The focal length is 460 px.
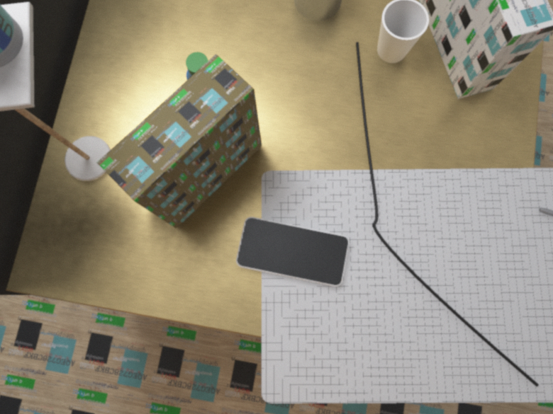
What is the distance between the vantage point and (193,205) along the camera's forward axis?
2.173ft

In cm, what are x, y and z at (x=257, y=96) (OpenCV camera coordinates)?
(-3.1, -17.4, 72.2)

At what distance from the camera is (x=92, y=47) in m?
0.743

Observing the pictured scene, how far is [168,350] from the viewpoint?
4.318 ft

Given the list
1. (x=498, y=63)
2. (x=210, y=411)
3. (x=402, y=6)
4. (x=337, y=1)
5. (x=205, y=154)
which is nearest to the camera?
(x=205, y=154)

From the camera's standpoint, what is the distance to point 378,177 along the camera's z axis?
0.693 m

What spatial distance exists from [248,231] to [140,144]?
22.6cm

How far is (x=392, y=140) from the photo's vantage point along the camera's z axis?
70.4 cm

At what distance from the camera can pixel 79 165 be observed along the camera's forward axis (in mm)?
695

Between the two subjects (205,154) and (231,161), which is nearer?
(205,154)

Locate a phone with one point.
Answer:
(293, 251)

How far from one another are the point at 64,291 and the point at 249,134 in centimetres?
35.5

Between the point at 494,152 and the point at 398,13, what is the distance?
0.256 metres

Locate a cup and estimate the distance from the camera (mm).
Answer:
(402, 25), 705 mm

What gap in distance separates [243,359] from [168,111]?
3.173 feet

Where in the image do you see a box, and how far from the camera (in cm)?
(188,144), 50.2 cm

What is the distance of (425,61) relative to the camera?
0.729 meters

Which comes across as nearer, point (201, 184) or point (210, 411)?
point (201, 184)

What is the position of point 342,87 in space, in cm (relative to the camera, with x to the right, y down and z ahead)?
(10.4, -18.9, 72.3)

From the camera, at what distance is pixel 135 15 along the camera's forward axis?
2.469 ft
